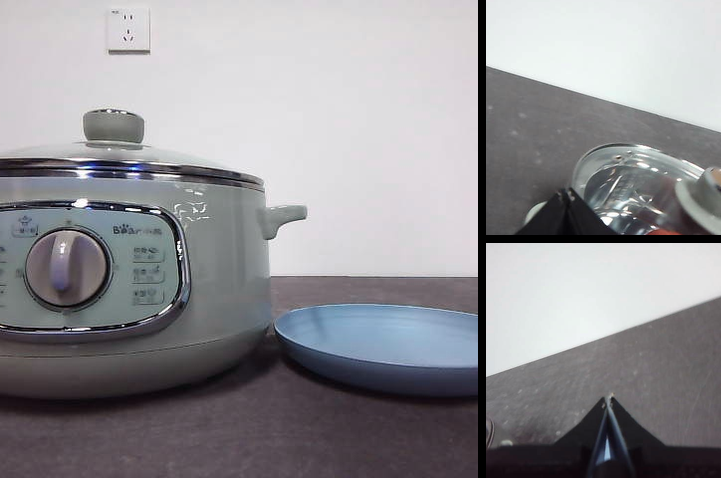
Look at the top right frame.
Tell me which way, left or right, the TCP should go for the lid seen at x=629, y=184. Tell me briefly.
Right for the lid seen at x=629, y=184.
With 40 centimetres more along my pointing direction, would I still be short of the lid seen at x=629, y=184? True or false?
false
